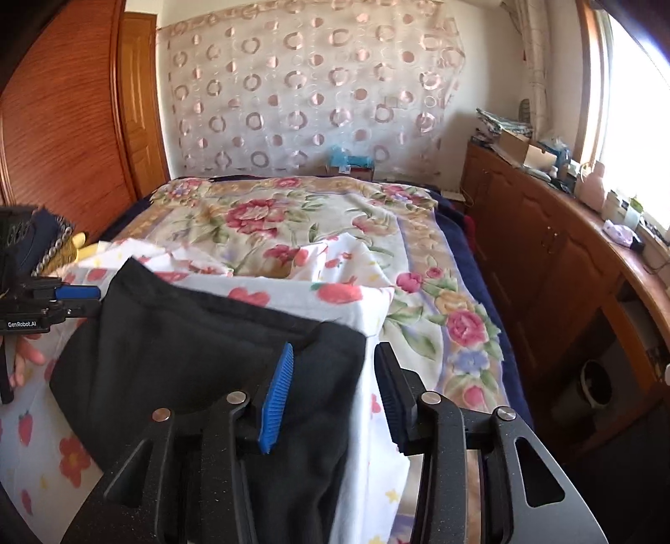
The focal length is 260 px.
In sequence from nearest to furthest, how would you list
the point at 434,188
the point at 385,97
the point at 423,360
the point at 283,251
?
the point at 423,360 < the point at 283,251 < the point at 385,97 < the point at 434,188

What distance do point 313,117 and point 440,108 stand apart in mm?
867

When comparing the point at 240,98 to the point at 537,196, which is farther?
the point at 240,98

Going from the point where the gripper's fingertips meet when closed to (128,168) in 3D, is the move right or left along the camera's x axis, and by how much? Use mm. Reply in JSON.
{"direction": "left", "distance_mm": 1019}

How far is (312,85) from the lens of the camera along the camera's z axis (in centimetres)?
134.8

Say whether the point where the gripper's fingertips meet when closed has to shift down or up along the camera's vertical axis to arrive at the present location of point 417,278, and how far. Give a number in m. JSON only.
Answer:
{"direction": "up", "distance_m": 0.059}

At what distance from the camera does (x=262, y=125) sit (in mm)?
1558

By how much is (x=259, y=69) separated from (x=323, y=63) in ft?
1.425

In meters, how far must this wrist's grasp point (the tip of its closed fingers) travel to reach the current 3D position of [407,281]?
0.661

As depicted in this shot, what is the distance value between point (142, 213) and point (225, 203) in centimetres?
43.9

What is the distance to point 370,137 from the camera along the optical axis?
1578 mm

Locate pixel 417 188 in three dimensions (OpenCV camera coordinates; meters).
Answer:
(0.441, -0.507, 1.237)

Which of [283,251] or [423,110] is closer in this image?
[283,251]

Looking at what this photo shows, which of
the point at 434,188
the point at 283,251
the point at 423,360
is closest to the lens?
the point at 423,360

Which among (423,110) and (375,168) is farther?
(375,168)

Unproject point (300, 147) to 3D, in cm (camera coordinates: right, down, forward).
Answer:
(-22.6, -99.4, 166.8)

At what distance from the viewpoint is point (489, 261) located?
131.9 centimetres

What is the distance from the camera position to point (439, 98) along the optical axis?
1.286m

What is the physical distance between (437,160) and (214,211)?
151.5 cm

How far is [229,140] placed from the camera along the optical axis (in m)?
1.633

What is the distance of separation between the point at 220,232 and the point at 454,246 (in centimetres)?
88.5

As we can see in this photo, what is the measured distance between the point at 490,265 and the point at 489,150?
0.752 metres

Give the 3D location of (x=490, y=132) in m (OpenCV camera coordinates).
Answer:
(0.972, -0.948, 1.179)

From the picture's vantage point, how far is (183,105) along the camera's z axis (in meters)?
1.395

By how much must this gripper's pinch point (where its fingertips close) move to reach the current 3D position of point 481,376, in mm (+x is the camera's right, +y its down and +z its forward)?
(338, 168, 370)

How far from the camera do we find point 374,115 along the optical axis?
1.464 meters

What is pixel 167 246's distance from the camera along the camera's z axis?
0.845 metres
